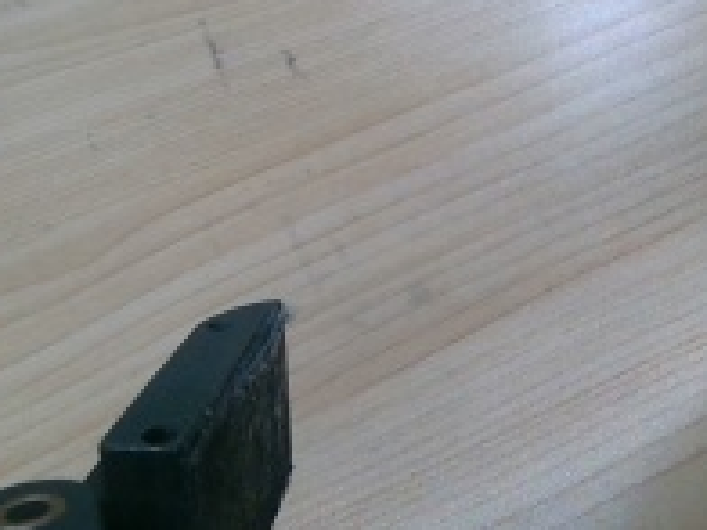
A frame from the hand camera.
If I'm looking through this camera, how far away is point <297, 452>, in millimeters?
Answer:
163mm
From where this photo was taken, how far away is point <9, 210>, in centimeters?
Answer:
22.9cm
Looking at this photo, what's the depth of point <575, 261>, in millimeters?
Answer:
180mm
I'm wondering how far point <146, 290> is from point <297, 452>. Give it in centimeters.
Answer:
6.4cm
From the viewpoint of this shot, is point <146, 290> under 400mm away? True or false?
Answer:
true
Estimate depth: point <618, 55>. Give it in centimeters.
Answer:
22.3cm
